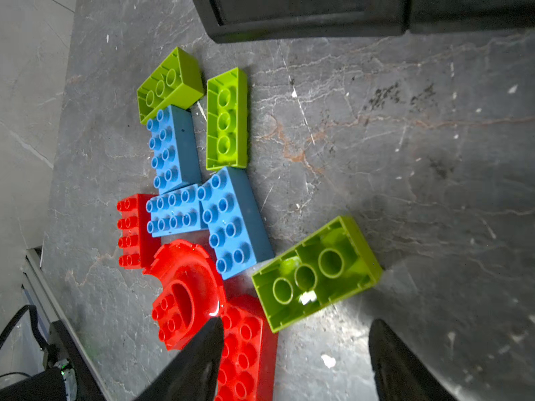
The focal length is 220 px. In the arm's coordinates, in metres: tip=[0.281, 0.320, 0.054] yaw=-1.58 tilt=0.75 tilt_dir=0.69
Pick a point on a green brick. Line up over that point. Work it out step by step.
Green brick: pixel (331, 265)
Going straight down, the gripper lands at: (314, 313)
Gap right in the picture ≈ 0.008 m
Gap up in the picture ≈ 0.021 m
Picture right, in the arm's axes = (cos(yaw), sin(yaw)) = (cos(-1.58), sin(-1.58)) = (-0.009, -1.000)
Picture up, in the arm's axes = (-sin(yaw), cos(yaw)) = (1.000, -0.009)
Move = gap right * picture right + gap up * picture up = 0.008 * (-0.009, -1.000) + 0.021 * (1.000, -0.009) = (0.021, -0.008) m
Goal = tip + move = (0.281, 0.320) + (0.021, -0.008) = (0.302, 0.312) m
Distance to move = sqrt(0.021^2 + (-0.008)^2) = 0.022 m
Lined up before moving (within 0.02 m)? 0.022 >= 0.02, so no
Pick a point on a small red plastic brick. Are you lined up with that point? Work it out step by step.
Small red plastic brick: pixel (249, 354)
Going straight down, the gripper lands at: (314, 313)
Gap right in the picture ≈ -0.042 m
Gap up in the picture ≈ -0.029 m
Picture right, in the arm's axes = (cos(yaw), sin(yaw)) = (cos(-1.58), sin(-1.58)) = (-0.009, -1.000)
Picture up, in the arm's axes = (-sin(yaw), cos(yaw)) = (1.000, -0.009)
Move = gap right * picture right + gap up * picture up = -0.042 * (-0.009, -1.000) + (-0.029) * (1.000, -0.009) = (-0.029, 0.042) m
Goal = tip + move = (0.281, 0.320) + (-0.029, 0.042) = (0.252, 0.362) m
Distance to move = sqrt((-0.029)^2 + 0.042^2) = 0.051 m
Lined up (within 0.02 m)? 0.051 >= 0.02, so no
